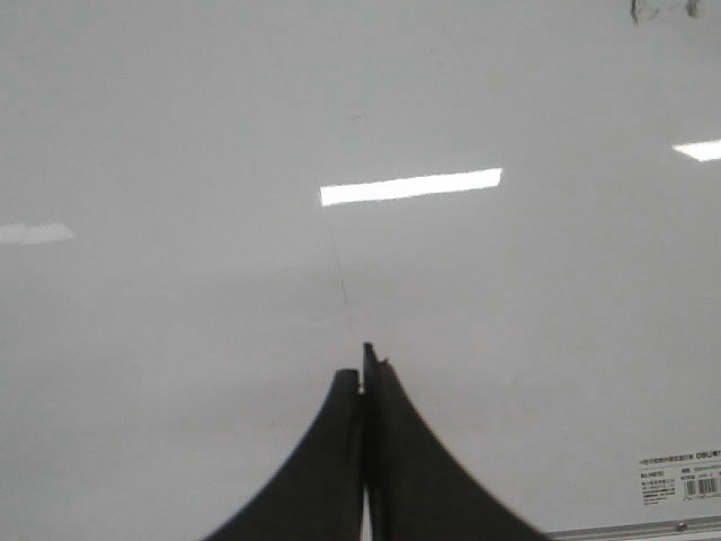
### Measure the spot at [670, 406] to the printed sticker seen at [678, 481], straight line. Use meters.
Best guess: 0.043 m.

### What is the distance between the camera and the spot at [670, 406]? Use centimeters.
Somewhere near 31.0 cm.

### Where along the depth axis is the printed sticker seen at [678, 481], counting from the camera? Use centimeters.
Around 31.1 cm.

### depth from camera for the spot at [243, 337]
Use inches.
I'd say 12.4 in.

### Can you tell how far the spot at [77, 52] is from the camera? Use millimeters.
The depth is 314 mm.

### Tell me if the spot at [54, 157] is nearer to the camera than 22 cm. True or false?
false

